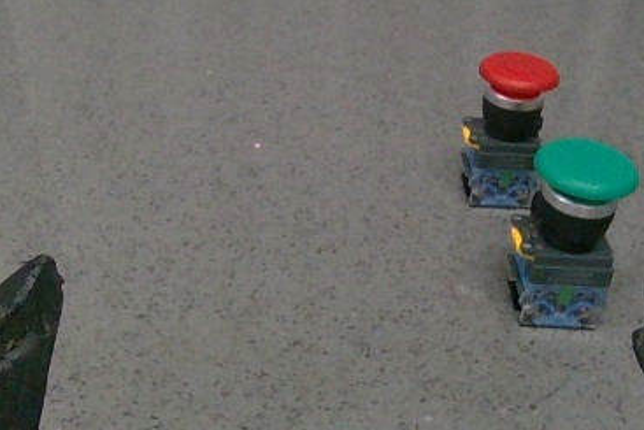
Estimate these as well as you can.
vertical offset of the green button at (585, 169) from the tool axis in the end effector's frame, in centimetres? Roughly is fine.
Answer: 8 down
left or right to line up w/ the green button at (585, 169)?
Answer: right
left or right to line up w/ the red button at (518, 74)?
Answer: right
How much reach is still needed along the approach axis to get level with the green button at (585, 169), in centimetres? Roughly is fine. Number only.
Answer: 14
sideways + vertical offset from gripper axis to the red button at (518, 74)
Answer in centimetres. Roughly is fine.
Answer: 11 right, 8 down
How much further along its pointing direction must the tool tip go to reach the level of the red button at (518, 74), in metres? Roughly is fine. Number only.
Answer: 0.23
